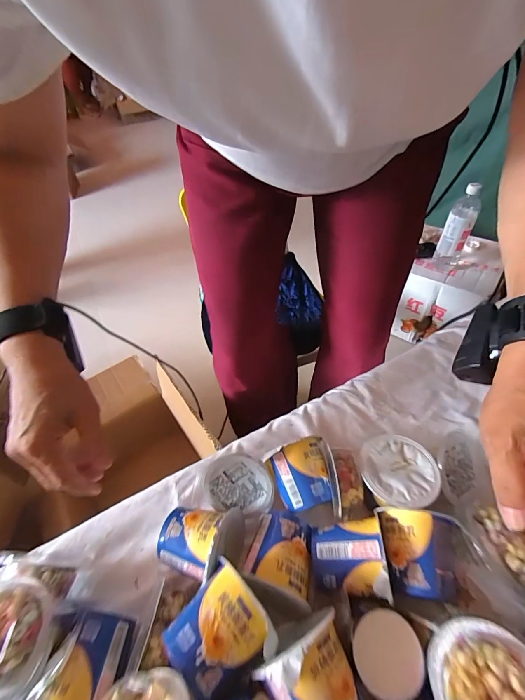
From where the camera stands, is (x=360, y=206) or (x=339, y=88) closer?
(x=339, y=88)

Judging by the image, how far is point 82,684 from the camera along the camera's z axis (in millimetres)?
227

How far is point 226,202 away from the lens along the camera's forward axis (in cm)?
46.1

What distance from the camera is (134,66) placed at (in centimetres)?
19.3

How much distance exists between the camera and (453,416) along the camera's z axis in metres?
0.385

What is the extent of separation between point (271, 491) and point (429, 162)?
1.523 ft

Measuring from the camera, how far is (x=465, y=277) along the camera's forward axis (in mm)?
913

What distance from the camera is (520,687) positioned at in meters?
0.190

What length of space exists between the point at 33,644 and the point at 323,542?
8.72 inches

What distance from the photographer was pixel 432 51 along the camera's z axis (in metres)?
0.179

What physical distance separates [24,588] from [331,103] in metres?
0.410

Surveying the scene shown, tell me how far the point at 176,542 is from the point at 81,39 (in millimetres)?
353

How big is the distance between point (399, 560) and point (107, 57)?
1.304 feet

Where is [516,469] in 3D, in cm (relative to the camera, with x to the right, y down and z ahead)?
(16.1, 7.6, 20.6)

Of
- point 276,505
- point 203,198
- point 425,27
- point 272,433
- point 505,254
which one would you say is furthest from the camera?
point 203,198

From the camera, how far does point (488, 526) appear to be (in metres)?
0.264

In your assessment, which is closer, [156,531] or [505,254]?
[505,254]

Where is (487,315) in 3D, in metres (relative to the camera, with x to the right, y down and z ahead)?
(0.202, -0.031, 0.293)

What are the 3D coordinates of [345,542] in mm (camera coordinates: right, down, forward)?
(69, 160, 270)

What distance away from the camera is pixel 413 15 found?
0.521 ft

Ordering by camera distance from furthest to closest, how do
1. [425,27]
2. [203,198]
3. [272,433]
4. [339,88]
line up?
[203,198] > [272,433] > [339,88] > [425,27]

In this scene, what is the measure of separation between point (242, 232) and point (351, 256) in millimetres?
170

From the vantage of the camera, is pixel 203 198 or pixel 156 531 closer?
pixel 156 531
